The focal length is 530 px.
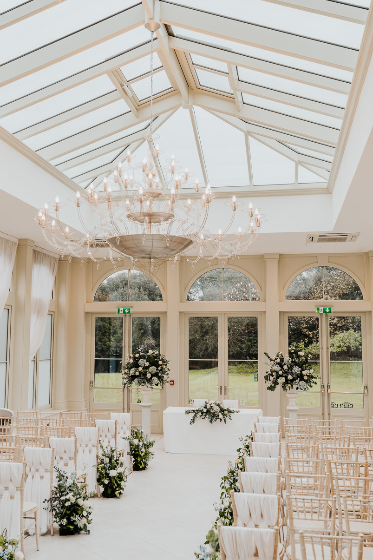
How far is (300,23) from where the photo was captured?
5697 millimetres

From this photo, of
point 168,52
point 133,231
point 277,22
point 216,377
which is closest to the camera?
point 277,22

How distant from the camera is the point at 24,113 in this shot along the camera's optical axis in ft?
24.9

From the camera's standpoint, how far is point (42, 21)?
20.1 ft

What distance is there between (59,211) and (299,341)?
654 centimetres

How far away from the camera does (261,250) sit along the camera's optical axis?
41.1 feet

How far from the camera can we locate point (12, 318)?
1111 cm

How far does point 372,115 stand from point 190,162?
539 centimetres

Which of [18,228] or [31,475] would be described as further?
[18,228]

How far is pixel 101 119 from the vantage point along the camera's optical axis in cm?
882

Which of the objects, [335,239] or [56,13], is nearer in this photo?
[56,13]

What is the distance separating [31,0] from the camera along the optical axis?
574 centimetres

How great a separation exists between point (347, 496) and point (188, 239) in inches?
108

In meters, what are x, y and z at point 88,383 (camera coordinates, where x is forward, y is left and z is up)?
(13.52, 2.51, -2.65)

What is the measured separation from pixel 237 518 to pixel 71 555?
2.29 meters

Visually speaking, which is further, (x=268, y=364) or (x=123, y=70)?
(x=268, y=364)

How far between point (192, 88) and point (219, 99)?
50 centimetres

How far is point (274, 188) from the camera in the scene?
35.0 feet

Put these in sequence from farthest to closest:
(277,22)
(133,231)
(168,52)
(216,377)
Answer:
(216,377) → (133,231) → (168,52) → (277,22)

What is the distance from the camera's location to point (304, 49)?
19.4 feet

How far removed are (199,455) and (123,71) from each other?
6.96 m

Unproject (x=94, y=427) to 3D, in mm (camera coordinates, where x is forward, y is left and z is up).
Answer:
(7627, 1329, -2126)

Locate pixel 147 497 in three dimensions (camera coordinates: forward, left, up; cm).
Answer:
(744, 56, -304)
